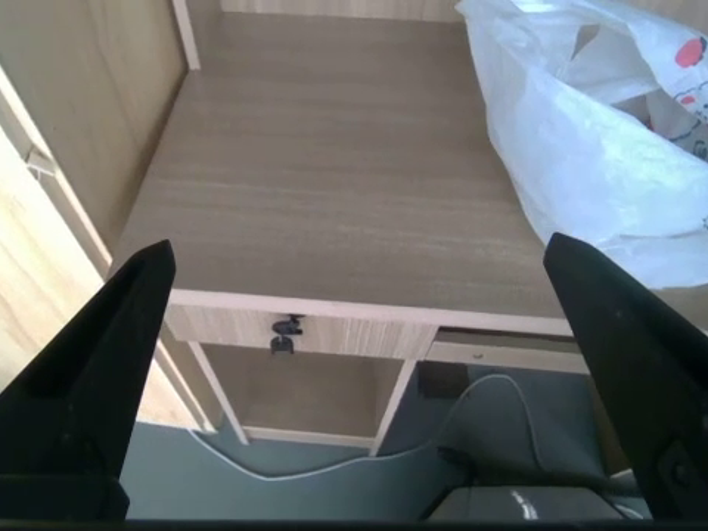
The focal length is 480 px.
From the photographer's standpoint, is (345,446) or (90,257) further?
(345,446)

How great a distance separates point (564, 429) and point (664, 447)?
1.14 m

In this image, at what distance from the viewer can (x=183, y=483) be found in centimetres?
98.0

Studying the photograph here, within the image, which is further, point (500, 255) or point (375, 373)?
point (375, 373)

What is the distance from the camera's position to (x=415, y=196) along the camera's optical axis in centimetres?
51.7

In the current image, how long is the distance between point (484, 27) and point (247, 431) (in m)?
0.83

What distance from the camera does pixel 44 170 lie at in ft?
1.23

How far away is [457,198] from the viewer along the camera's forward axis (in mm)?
521

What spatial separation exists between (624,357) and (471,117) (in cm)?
53.8

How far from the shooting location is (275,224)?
48.1 cm

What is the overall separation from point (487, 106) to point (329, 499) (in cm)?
83.3

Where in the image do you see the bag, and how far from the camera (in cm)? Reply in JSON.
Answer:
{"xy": [608, 133], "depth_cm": 36.9}

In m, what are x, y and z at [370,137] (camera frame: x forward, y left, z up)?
(0.564, -0.019, 0.145)

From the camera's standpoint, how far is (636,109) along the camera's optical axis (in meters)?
0.59

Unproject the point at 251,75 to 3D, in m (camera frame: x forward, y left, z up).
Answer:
(0.616, 0.130, 0.240)

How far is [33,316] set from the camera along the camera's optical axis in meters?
0.59

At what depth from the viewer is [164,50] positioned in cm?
55.5
